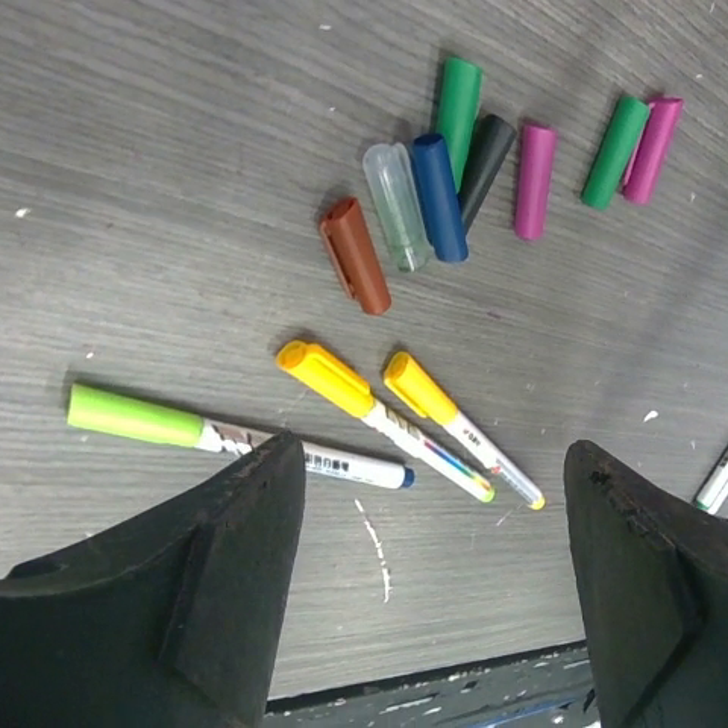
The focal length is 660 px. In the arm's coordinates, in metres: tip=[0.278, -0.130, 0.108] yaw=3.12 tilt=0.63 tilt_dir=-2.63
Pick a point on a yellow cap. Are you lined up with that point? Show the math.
Yellow cap: at (307, 360)
Spot straight below the gripper: (284, 292)
Offset right in the image ≈ 0.000 m
Offset up in the image ≈ -0.022 m
Image right, in the arm's axes = (cos(yaw), sin(yaw)) = (cos(3.12), sin(3.12)) = (-1.000, 0.022)
Image up, in the arm's axes = (-sin(yaw), cos(yaw)) = (-0.022, -1.000)
Move = offset right * image right + offset up * image up = 0.000 * (-1.000, 0.022) + (-0.022) * (-0.022, -1.000) = (0.000, 0.022) m
New position = tip + move = (0.278, -0.130) + (0.000, 0.022) = (0.278, -0.108) m
Distance to move = sqrt(0.000^2 + 0.022^2) = 0.022 m
Lined up (within 0.02 m)? 0.022 >= 0.02, so no
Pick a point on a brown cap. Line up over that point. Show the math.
Brown cap: at (342, 226)
Spot straight below the gripper: (284, 292)
Offset right in the image ≈ 0.016 m
Offset up in the image ≈ 0.023 m
Image right, in the arm's axes = (cos(yaw), sin(yaw)) = (cos(3.12), sin(3.12)) = (-1.000, 0.022)
Image up, in the arm's axes = (-sin(yaw), cos(yaw)) = (-0.022, -1.000)
Move = offset right * image right + offset up * image up = 0.016 * (-1.000, 0.022) + 0.023 * (-0.022, -1.000) = (-0.017, -0.023) m
New position = tip + move = (0.278, -0.130) + (-0.017, -0.023) = (0.261, -0.153) m
Distance to move = sqrt((-0.017)^2 + (-0.023)^2) = 0.029 m
Lined up to begin with (within 0.02 m)? 0.029 >= 0.02, so no
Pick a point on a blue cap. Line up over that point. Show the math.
Blue cap: at (431, 166)
Spot straight below the gripper: (284, 292)
Offset right in the image ≈ 0.044 m
Offset up in the image ≈ 0.039 m
Image right, in the arm's axes = (cos(yaw), sin(yaw)) = (cos(3.12), sin(3.12)) = (-1.000, 0.022)
Image up, in the arm's axes = (-sin(yaw), cos(yaw)) = (-0.022, -1.000)
Move = offset right * image right + offset up * image up = 0.044 * (-1.000, 0.022) + 0.039 * (-0.022, -1.000) = (-0.045, -0.038) m
New position = tip + move = (0.278, -0.130) + (-0.045, -0.038) = (0.233, -0.168) m
Distance to move = sqrt((-0.045)^2 + (-0.038)^2) = 0.059 m
Lined up to begin with (within 0.02 m)? 0.059 >= 0.02, so no
